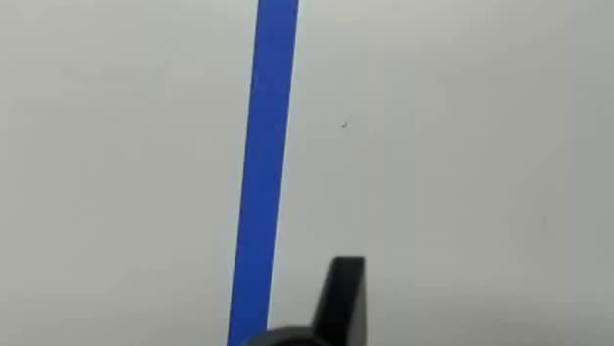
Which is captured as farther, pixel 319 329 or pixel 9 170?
pixel 9 170

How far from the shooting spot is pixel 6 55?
465 millimetres

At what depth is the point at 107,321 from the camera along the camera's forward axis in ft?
1.553

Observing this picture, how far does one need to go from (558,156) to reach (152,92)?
24.6 centimetres

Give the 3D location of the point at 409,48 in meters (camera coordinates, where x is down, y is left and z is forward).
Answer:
(-0.073, -0.061, 0.421)

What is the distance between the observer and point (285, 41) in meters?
0.434

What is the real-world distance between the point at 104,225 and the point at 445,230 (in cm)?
21.0

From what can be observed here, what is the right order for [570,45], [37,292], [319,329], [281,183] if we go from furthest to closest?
[37,292], [281,183], [570,45], [319,329]

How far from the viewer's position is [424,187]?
0.428 metres

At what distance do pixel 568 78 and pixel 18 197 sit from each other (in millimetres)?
342

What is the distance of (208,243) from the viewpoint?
45.6 cm

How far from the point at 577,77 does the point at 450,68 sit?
7.4 centimetres

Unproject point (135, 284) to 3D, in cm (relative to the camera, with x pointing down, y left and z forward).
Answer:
(7.0, 10.5, 46.7)

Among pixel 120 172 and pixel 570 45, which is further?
pixel 120 172

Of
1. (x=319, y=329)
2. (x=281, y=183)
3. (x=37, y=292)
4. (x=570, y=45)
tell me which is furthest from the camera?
(x=37, y=292)

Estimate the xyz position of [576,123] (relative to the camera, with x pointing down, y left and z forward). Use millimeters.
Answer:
(-30, -159, 408)

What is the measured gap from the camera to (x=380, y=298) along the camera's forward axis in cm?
44.0

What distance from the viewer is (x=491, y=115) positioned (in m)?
0.417

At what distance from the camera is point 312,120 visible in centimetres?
43.6

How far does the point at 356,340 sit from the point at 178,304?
341 mm

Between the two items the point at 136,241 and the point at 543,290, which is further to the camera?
the point at 136,241

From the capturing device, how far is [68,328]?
47.9cm

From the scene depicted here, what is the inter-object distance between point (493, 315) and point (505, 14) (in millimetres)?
181
